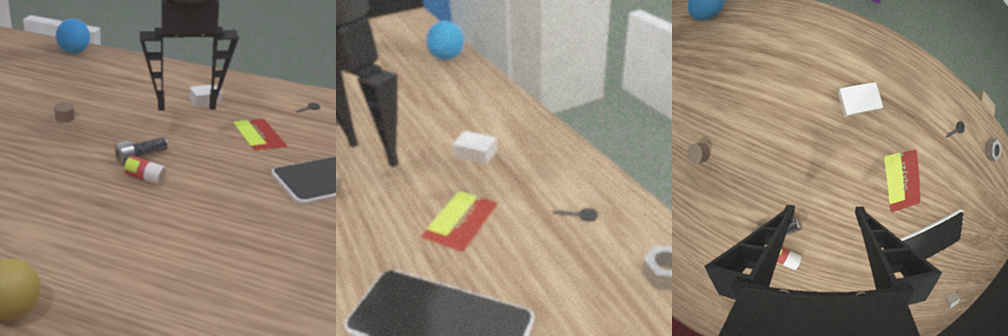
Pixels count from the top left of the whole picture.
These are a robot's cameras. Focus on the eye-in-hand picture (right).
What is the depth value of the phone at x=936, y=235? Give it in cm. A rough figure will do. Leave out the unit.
26
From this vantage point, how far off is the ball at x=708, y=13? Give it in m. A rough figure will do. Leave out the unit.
0.12
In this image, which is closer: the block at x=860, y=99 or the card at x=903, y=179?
block
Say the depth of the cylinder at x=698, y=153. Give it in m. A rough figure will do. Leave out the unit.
0.18
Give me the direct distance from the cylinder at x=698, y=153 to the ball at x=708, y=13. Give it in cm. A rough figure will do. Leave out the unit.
23
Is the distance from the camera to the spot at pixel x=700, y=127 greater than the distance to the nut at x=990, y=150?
no
